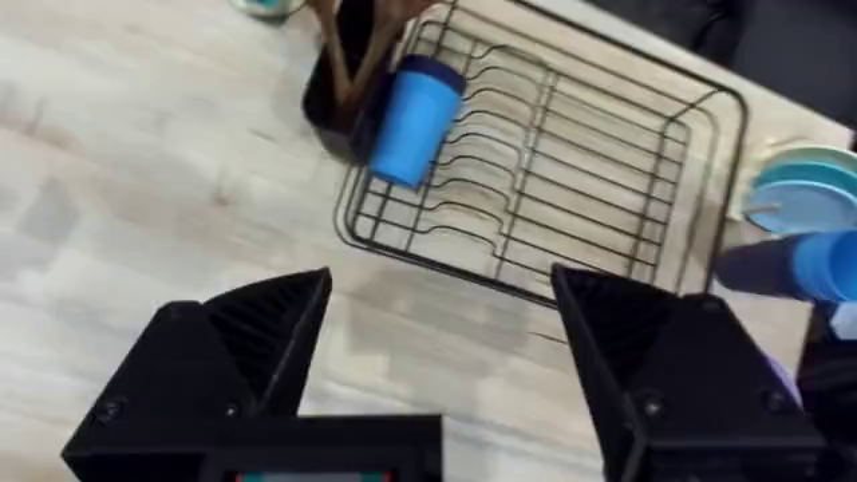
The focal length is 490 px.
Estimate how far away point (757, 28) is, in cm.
127.1
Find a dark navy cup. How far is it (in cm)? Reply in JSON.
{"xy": [430, 85], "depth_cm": 46.5}
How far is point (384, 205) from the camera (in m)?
0.563
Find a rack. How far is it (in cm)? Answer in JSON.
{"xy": [581, 149], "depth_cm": 61.5}
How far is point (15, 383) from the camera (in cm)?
48.2
